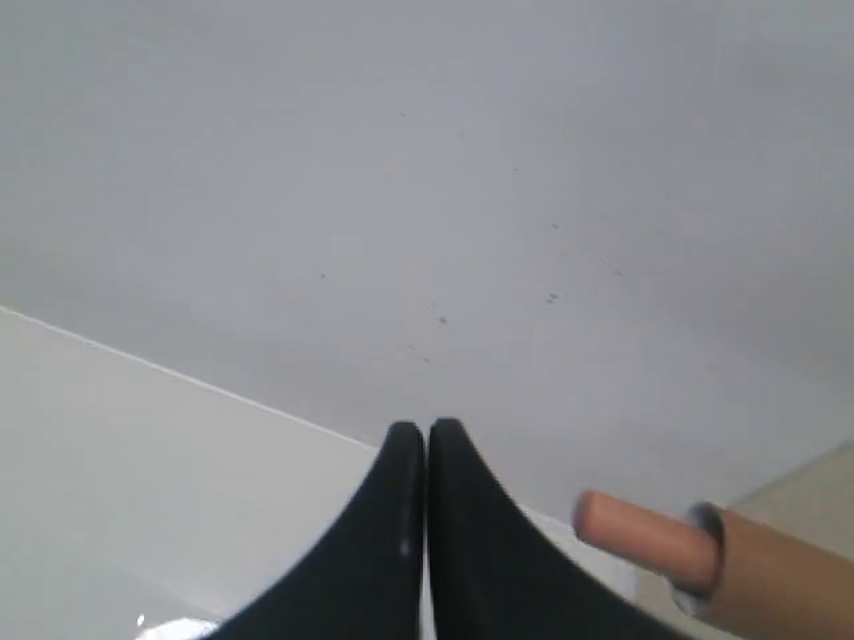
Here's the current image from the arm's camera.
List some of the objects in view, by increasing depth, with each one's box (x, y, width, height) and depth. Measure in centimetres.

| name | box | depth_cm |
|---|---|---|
| wooden rolling pin | [574, 492, 280, 148] | 29.6 |
| beige board | [636, 443, 218, 197] | 68.5 |

